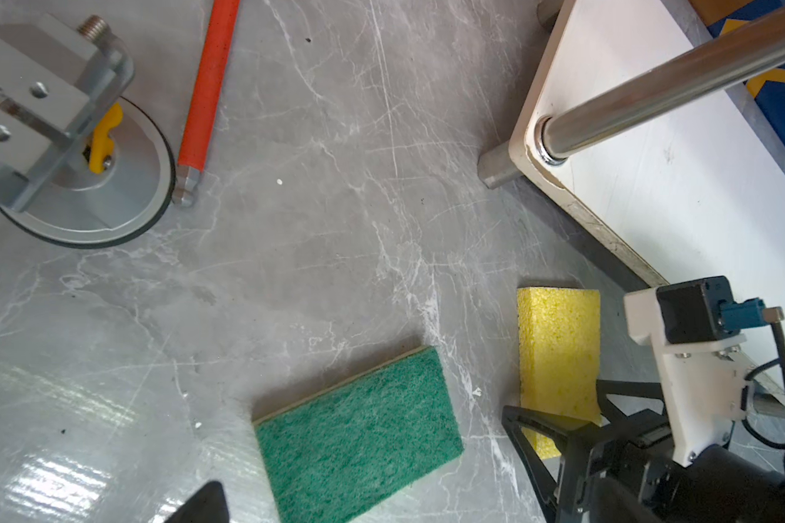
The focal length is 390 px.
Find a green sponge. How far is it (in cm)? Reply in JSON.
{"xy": [364, 437], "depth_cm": 22.5}
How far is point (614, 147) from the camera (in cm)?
27.7
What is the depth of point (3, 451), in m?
0.172
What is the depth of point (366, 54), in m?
0.265
